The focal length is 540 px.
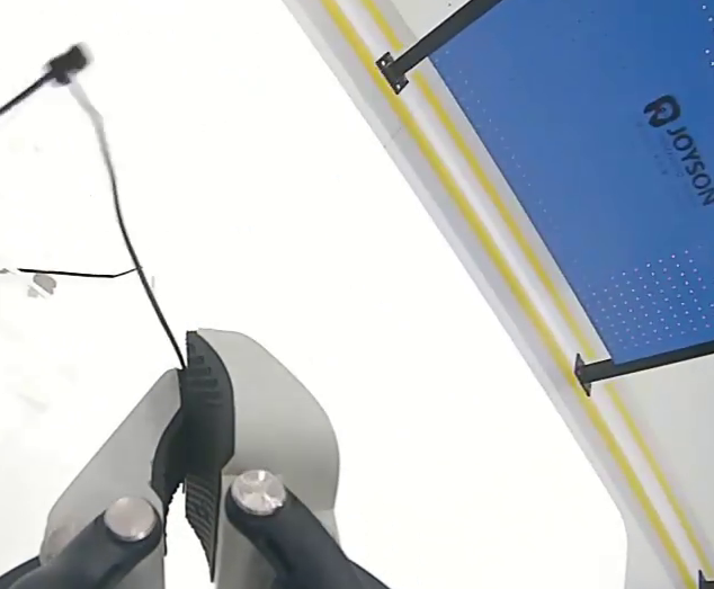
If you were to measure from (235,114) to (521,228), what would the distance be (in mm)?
2077

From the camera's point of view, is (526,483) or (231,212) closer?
(231,212)

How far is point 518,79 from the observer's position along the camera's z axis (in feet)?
6.597

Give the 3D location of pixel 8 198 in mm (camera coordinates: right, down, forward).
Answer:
(-158, -44, 223)

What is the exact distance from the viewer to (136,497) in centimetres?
8.2

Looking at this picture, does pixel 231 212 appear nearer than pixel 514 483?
Yes

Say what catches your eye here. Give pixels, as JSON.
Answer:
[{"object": "thin black zip tie", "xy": [114, 185]}]

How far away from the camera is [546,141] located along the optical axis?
2096mm

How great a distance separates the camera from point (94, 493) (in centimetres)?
8.0

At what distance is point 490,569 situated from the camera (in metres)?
0.426

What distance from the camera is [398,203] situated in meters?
0.509

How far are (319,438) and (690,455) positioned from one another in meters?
2.961

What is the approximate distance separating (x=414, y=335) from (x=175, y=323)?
0.228 meters

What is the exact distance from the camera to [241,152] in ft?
1.206

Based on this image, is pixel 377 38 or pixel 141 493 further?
pixel 377 38

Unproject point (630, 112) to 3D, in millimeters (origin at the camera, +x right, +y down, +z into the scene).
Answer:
(832, -553, 1957)

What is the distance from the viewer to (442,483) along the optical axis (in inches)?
16.33

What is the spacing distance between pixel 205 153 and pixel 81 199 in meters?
0.102
